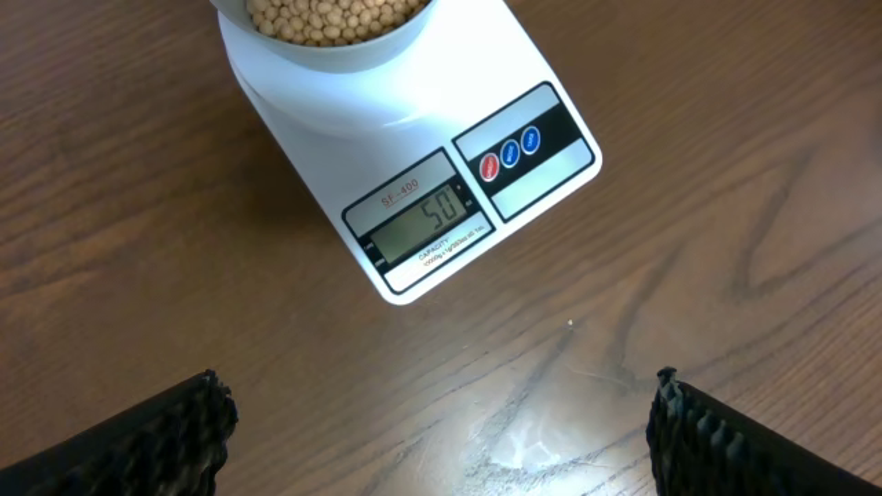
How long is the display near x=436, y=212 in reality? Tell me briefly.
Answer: around 52 millimetres
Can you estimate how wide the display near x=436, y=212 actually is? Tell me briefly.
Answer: About 19 millimetres.
